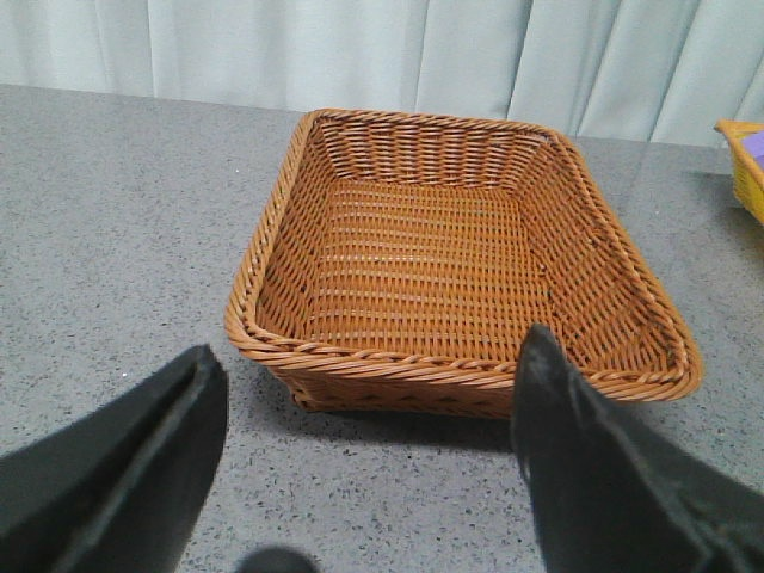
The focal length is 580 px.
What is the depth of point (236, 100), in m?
0.715
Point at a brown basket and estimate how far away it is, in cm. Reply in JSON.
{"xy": [414, 239], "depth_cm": 47.5}
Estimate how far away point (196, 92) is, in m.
0.708
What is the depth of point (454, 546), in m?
0.271
